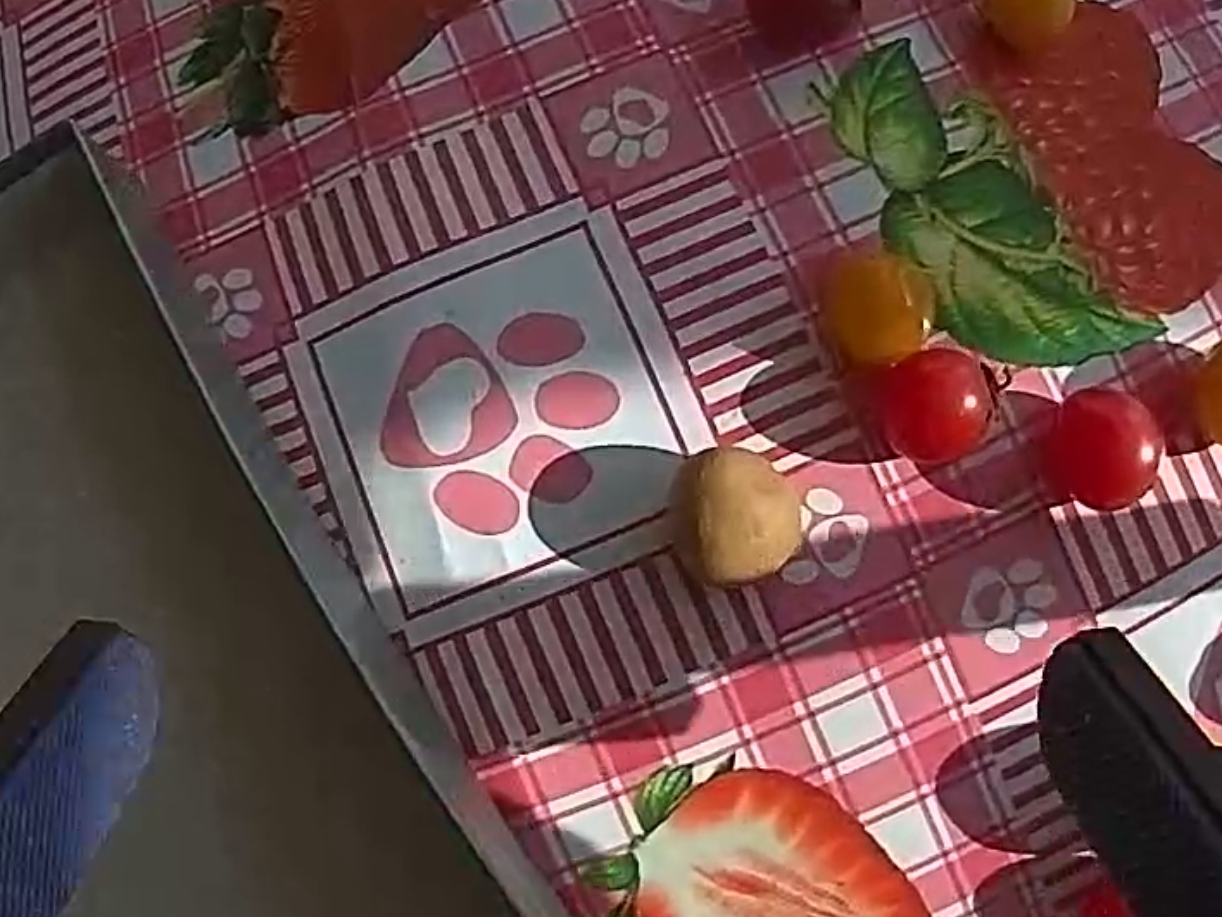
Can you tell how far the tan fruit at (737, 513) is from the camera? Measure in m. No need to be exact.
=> The depth is 0.19m.
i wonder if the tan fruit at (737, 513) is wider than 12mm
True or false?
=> True.
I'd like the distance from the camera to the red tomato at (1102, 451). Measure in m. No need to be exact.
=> Somewhere near 0.18m.
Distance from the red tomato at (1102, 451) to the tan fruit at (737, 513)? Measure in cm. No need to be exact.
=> 7cm
